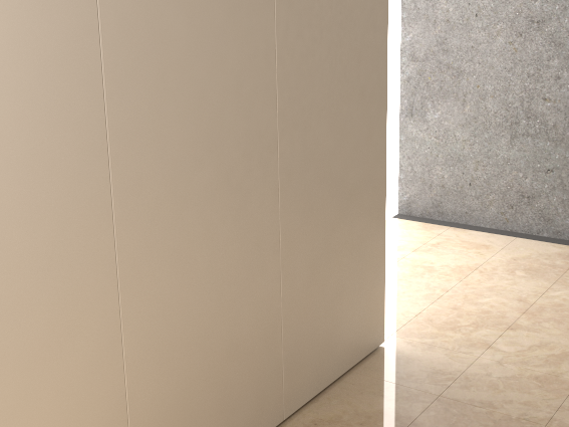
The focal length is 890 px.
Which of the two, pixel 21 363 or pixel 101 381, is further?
pixel 101 381

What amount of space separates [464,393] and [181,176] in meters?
1.57

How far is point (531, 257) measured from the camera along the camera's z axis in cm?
496

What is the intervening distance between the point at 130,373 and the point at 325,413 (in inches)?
42.1

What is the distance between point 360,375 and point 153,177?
1.55 m

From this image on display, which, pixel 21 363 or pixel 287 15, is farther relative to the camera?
pixel 287 15

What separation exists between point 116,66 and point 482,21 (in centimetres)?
337

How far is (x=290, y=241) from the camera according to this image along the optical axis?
10.3 ft

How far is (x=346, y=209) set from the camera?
345cm

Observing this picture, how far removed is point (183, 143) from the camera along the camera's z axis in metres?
2.56

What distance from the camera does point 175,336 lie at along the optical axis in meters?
2.65

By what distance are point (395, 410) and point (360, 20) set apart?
145cm

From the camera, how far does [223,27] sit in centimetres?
264

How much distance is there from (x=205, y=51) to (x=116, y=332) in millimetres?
845

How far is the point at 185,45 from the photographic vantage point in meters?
2.50

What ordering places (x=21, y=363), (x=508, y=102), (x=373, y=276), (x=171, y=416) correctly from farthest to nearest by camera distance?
1. (x=508, y=102)
2. (x=373, y=276)
3. (x=171, y=416)
4. (x=21, y=363)

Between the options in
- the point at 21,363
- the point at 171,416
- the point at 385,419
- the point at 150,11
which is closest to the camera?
the point at 21,363

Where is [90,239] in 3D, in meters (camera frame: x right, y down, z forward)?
(-0.50, 0.07, 2.29)

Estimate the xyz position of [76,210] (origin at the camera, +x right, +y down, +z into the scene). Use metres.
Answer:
(-0.53, -0.01, 2.23)

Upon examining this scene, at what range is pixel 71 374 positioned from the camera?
230 cm

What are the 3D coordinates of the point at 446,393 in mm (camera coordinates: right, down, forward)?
(616, 689, 3499)

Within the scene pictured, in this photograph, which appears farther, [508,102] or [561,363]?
[508,102]

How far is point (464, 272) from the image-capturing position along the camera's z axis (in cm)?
475
